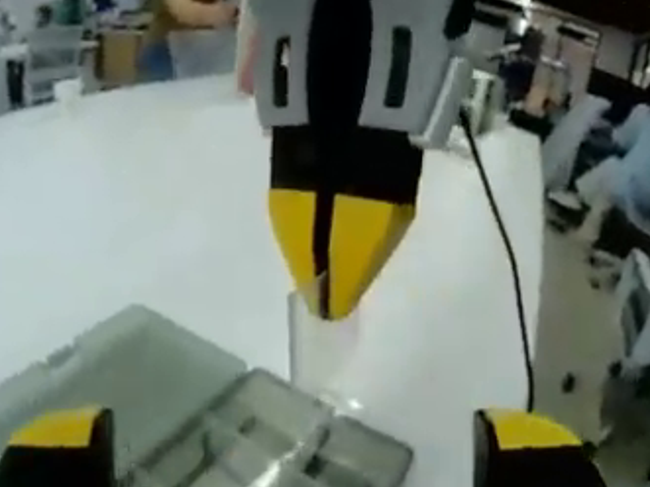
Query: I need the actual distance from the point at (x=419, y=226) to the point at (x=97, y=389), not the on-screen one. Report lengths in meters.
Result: 0.459 m
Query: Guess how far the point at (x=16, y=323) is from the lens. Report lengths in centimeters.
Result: 28.9 cm
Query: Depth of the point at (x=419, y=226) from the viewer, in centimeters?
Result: 58.0 cm
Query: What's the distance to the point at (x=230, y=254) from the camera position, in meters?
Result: 0.447 m
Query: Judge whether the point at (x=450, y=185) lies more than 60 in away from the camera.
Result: no
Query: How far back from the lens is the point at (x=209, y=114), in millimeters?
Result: 932 mm
